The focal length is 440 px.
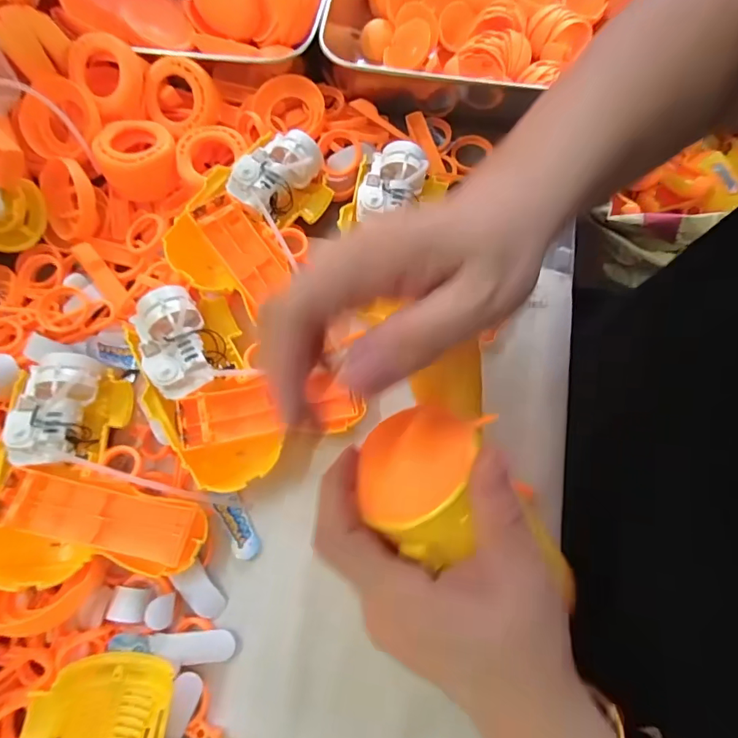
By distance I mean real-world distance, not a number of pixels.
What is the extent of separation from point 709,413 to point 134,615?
0.39 m

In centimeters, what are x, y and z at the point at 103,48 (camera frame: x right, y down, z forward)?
(-19.8, -23.9, 31.7)

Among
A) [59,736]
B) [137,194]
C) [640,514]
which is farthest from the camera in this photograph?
[137,194]

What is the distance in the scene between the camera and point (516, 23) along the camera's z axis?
357 mm

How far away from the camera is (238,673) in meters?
0.26

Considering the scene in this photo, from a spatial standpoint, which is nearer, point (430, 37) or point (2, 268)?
point (2, 268)

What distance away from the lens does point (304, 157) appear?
12.18 inches

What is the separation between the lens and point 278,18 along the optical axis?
0.36 metres

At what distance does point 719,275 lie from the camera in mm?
290

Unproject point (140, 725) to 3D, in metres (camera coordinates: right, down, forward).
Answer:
(-0.128, 0.199, 0.244)

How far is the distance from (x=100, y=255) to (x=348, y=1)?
0.32 meters

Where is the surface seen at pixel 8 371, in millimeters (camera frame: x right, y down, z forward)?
(-241, 2, 286)

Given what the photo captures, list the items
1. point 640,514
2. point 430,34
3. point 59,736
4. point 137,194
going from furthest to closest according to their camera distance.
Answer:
point 430,34
point 137,194
point 640,514
point 59,736

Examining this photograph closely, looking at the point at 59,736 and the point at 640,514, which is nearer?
the point at 59,736

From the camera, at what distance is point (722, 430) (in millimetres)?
297

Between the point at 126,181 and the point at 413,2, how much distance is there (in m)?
0.28

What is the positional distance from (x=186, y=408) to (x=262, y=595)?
0.13m

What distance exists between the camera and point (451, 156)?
1.170 feet

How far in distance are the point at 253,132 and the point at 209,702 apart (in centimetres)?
39.4

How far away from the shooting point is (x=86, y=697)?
9.49 inches

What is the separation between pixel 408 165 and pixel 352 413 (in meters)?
0.18

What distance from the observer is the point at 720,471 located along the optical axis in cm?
29.2
